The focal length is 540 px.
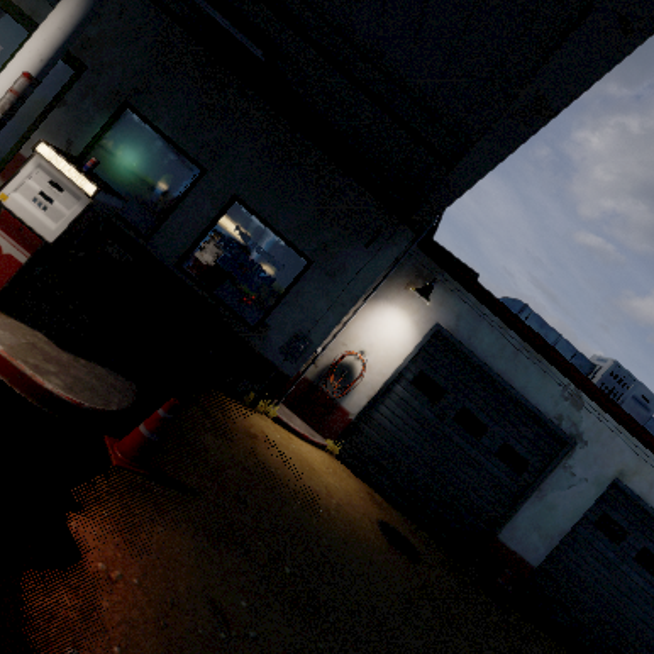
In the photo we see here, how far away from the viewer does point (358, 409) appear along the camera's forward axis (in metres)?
10.2

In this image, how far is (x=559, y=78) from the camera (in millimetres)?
2694

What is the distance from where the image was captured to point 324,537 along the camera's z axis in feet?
22.1

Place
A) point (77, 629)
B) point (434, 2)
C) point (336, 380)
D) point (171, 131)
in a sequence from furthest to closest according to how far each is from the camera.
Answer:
point (336, 380), point (171, 131), point (434, 2), point (77, 629)

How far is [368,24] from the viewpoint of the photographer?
4.55 m

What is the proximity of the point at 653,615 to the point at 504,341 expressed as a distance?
6.37 metres

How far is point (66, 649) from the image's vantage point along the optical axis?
3.10 meters

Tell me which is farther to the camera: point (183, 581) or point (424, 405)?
point (424, 405)

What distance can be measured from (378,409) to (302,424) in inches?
59.0

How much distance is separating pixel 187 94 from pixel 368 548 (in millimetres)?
7645

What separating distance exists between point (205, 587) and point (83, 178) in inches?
145

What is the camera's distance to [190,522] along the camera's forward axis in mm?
4990

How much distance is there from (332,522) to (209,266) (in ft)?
15.1

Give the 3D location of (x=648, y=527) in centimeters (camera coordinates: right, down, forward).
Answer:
(638, 398, 1028)

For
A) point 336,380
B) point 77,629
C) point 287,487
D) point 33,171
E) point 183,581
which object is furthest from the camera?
point 336,380

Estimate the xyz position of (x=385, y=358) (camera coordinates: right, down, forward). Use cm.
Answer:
(114, 60, 1012)

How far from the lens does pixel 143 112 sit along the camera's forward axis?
9.12 meters

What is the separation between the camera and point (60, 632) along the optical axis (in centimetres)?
312

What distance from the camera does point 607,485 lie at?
10.1m

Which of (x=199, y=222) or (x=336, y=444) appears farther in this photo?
(x=336, y=444)

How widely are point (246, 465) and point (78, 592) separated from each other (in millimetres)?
3553

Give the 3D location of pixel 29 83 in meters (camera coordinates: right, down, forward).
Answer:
(-2.80, -2.31, 5.38)

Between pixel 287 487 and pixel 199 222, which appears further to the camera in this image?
pixel 199 222
